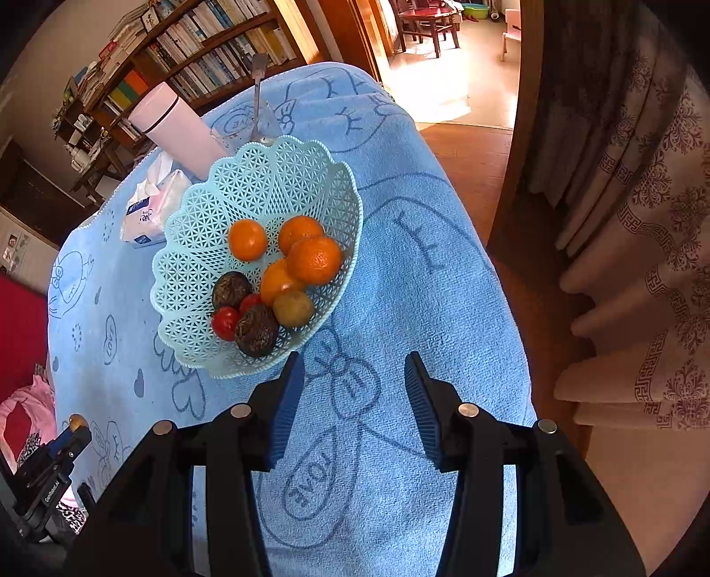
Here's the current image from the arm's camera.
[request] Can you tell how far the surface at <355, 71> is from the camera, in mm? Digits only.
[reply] 319
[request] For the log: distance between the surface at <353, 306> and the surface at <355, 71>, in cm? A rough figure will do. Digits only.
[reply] 37
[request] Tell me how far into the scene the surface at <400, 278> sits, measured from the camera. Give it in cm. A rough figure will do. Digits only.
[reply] 19
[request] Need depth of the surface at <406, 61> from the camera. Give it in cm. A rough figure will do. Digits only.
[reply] 163
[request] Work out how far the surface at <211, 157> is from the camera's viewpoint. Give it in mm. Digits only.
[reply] 304
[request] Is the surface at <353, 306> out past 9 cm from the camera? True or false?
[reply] True
